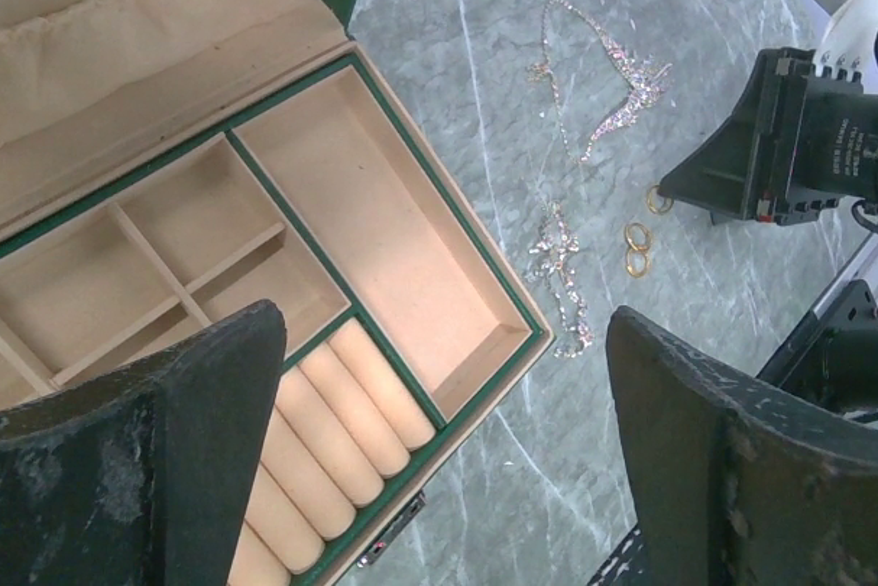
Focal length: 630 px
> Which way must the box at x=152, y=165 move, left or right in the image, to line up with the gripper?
Right
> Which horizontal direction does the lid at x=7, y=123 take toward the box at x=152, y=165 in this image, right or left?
Right
